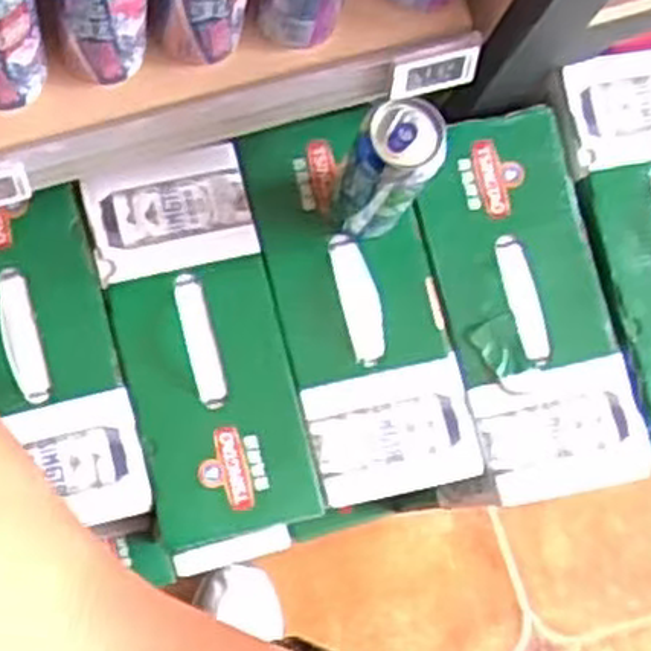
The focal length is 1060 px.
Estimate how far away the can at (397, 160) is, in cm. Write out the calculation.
Edges: (421, 99), (360, 239)
Actual size ≈ 12.3 cm
Size in pixels = √((421 - 360)² + (239 - 99)²) = 153 px
Depth = focal length · actual size / size in pixels = 1060 · 12.3 / 153 = 85.2 cm
